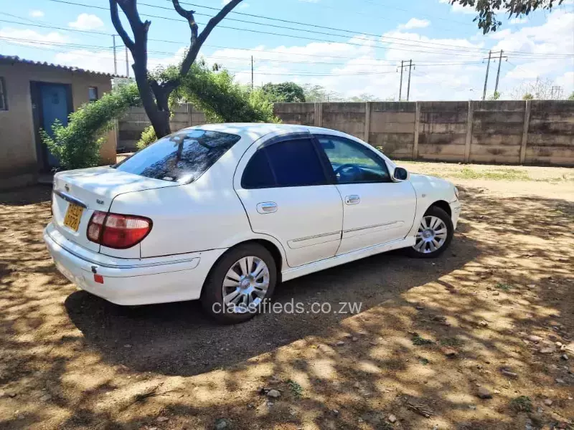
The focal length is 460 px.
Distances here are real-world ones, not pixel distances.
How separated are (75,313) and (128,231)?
1237mm

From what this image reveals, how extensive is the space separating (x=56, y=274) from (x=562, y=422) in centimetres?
441

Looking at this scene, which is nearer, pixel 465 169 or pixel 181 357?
pixel 181 357

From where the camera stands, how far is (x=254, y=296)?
3783mm

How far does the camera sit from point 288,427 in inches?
98.7

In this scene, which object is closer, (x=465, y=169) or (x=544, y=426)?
(x=544, y=426)

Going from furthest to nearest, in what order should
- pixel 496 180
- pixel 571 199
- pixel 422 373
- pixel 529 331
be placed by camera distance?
pixel 496 180, pixel 571 199, pixel 529 331, pixel 422 373

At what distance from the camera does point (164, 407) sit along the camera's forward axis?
2639 millimetres

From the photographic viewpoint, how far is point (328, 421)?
101 inches

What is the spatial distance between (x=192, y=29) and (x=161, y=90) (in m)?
1.41

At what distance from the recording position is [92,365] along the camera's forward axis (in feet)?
10.1

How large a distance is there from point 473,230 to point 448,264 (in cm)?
184

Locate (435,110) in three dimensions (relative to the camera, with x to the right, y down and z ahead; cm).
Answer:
(534, -379, 1661)

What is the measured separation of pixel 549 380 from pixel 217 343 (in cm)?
225

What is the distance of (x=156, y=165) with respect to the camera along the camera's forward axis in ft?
12.6

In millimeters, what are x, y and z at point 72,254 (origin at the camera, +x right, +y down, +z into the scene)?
(-1552, 283, 3340)

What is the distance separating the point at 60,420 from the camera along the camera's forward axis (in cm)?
253

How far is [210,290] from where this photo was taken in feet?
11.2

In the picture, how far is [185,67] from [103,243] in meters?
7.25

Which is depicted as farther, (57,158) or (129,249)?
(57,158)

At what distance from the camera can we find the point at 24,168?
33.7 ft

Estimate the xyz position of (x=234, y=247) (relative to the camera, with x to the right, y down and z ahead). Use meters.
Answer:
(-0.40, 0.25, 3.51)

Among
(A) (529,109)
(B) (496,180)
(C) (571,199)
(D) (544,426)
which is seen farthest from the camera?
(A) (529,109)
